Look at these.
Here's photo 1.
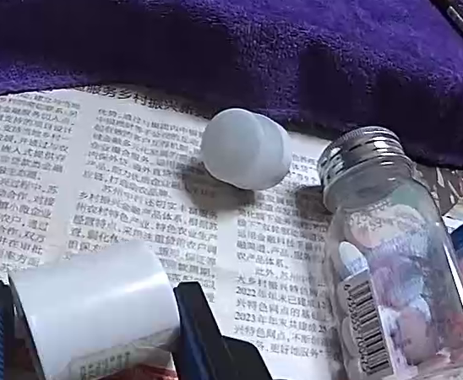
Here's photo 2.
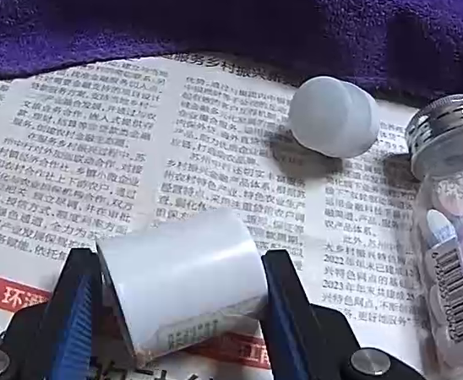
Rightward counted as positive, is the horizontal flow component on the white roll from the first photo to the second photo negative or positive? Positive.
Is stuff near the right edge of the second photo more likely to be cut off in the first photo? No.
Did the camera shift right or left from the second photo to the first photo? Right.
